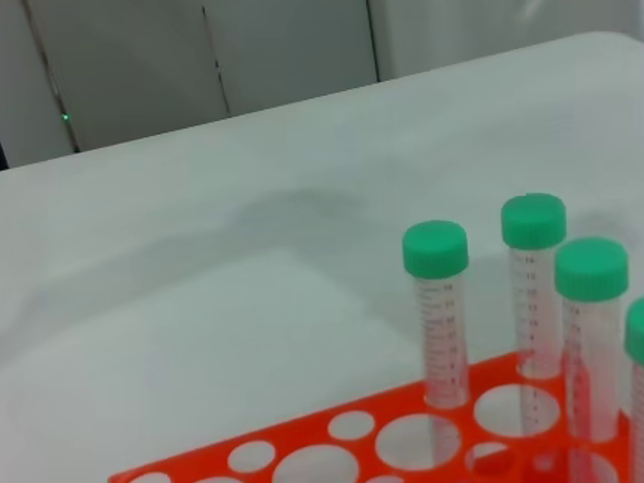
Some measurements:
Checking: how far is point <112, 189> from my camera right now? Report lengths in inches.
about 28 inches
Can you see whether point <558, 228> or point <244, 71> is farther from the camera?
point <244, 71>
What distance is point <496, 21> from the camera at? Report lengths in inches.
about 55 inches
Need depth of point <166, 165> from the camera. Report lengths in inches.
about 29 inches
